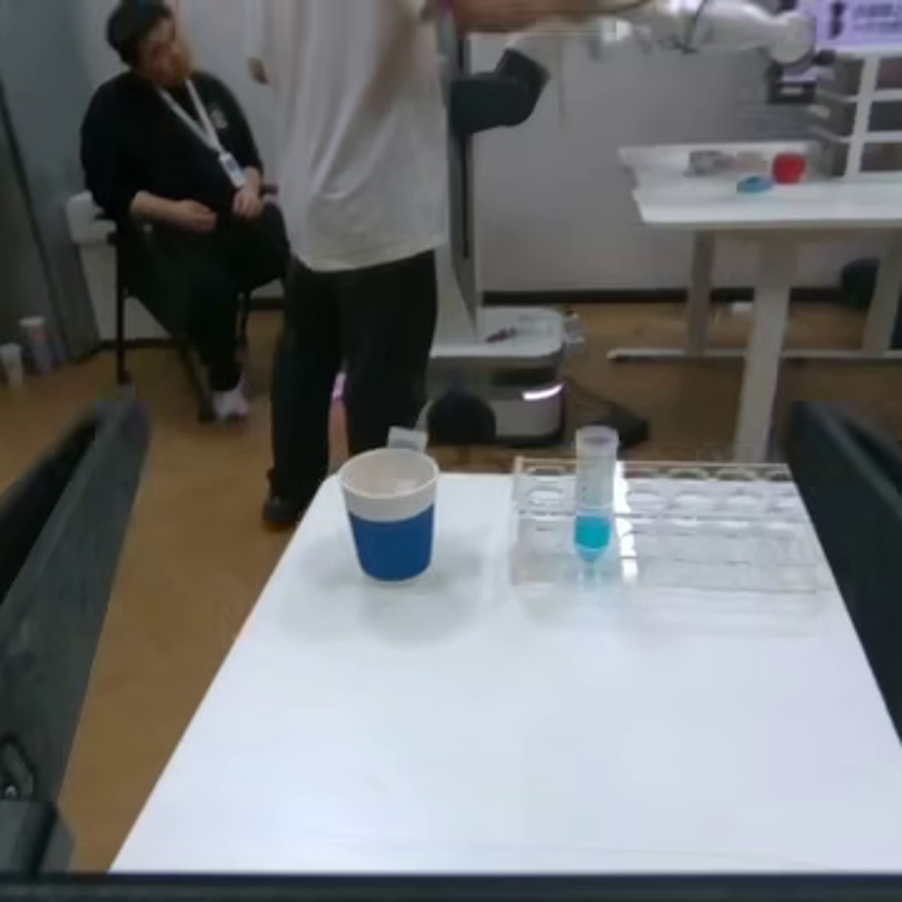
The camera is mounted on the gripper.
the cup at 392,477 camera range (m): 0.65
width (the cup at 392,477) (m): 0.07
the cup at 392,477 long side (m): 0.11
